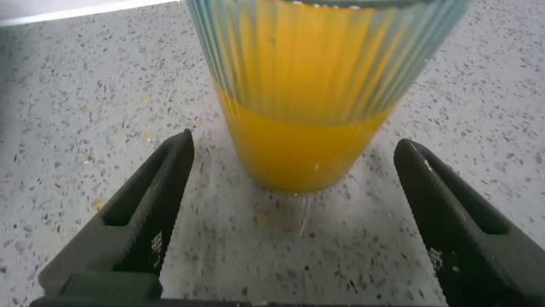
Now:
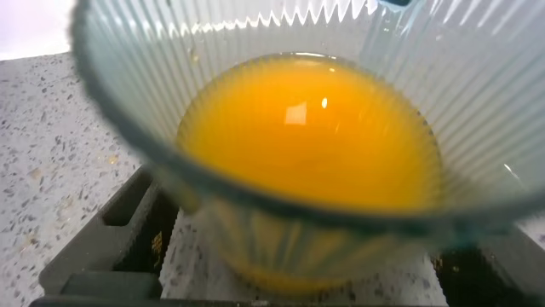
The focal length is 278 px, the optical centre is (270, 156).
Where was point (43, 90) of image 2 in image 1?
[82, 45]
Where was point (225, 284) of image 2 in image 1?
[244, 187]
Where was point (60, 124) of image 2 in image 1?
[100, 70]
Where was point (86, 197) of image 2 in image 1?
[127, 126]
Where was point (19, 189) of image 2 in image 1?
[73, 121]
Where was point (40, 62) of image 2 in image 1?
[76, 22]
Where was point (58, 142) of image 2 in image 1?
[99, 86]
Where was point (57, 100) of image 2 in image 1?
[94, 52]
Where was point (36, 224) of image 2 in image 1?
[90, 146]
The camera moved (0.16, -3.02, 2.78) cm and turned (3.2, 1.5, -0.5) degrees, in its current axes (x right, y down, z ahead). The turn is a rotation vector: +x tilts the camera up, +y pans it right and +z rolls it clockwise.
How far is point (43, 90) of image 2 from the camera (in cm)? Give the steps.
Match in image 1: (82, 45)
Lens distortion: small
With the camera's turn undone = (82, 45) rotated by (-3.2, -1.5, 0.5) degrees = (76, 59)
Parallax in x = 76 − 43 = 33 px
Pixels from centre = 76 − 270 = -194 px
Depth = (focal length × move right − pixels from centre × move ahead) ÷ parallax = (278 × 0.16 − (-194) × 2.78) ÷ 33 = (44.48 − (-539.32)) ÷ 33 = 583.8 ÷ 33 = 17.7 cm
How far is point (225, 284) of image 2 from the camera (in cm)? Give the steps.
Match in image 1: (244, 187)
Lens distortion: small
With the camera's turn undone = (244, 187) rotated by (-3.2, -1.5, 0.5) degrees = (236, 203)
Parallax in y = 203 − 284 = -81 px
Pixels from centre = 203 − 156 = 47 px
Depth = (focal length × move down − pixels from centre × move ahead) ÷ parallax = (278 × (-3.02) − 47 × 2.78) ÷ (-81) = (-839.56 − 130.66) ÷ (-81) = -970.22 ÷ (-81) = 12.0 cm
